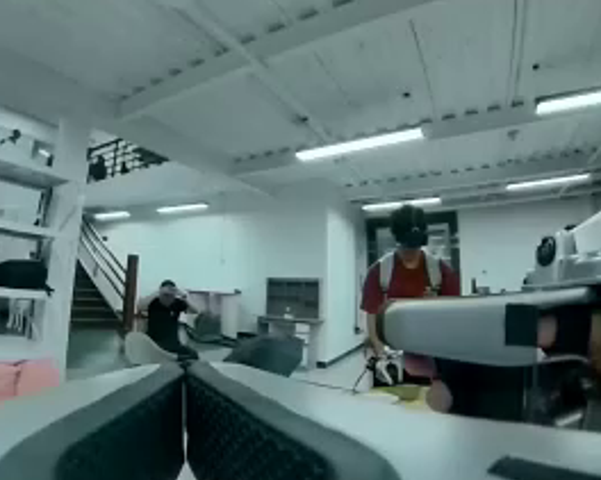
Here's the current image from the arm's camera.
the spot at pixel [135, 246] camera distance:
552.8 centimetres.
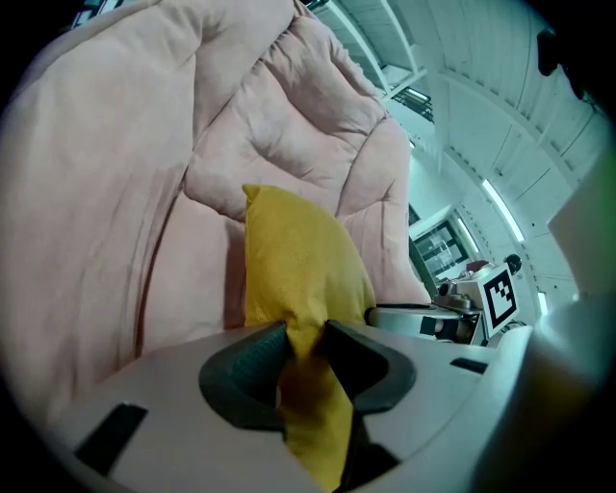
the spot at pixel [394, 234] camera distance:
32.2 centimetres.
